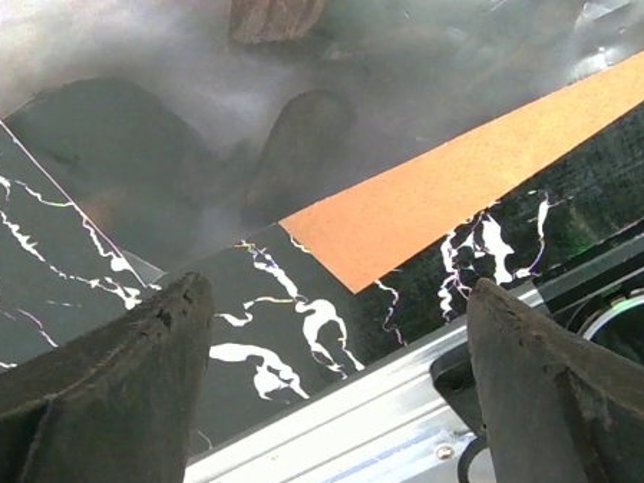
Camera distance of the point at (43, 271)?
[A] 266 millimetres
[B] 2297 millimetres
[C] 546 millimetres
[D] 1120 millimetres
A
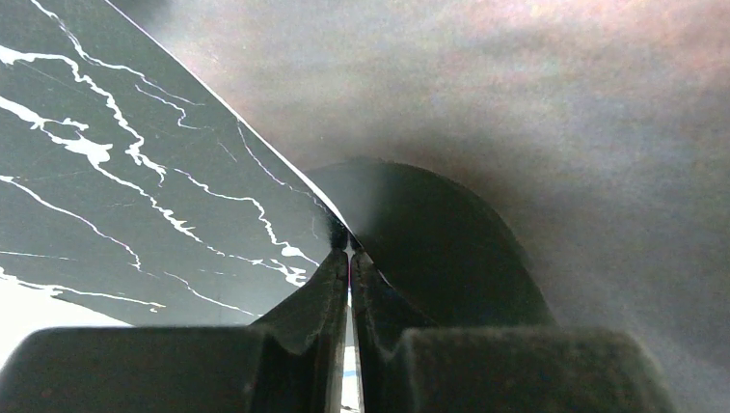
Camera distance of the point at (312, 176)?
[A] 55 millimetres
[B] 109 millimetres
B
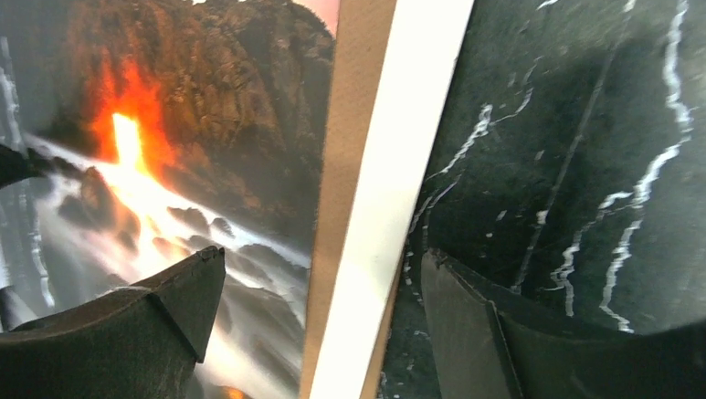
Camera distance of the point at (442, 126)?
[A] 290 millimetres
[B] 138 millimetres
B
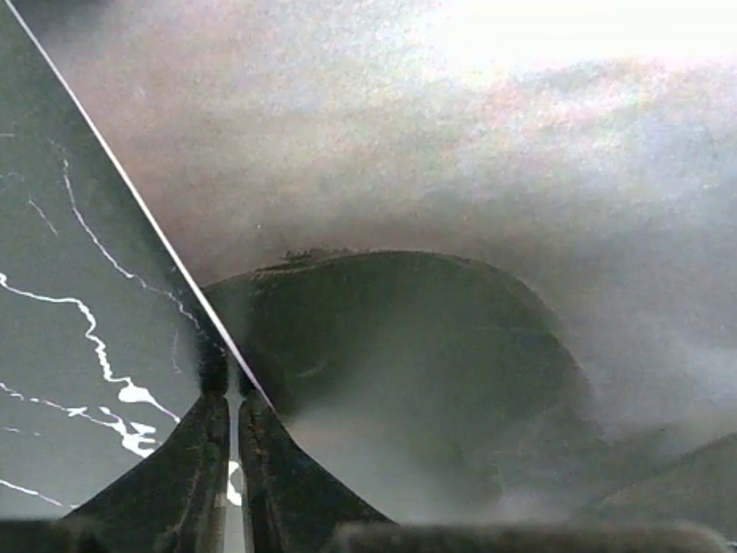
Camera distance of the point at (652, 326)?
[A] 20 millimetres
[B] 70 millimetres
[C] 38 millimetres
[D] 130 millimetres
D
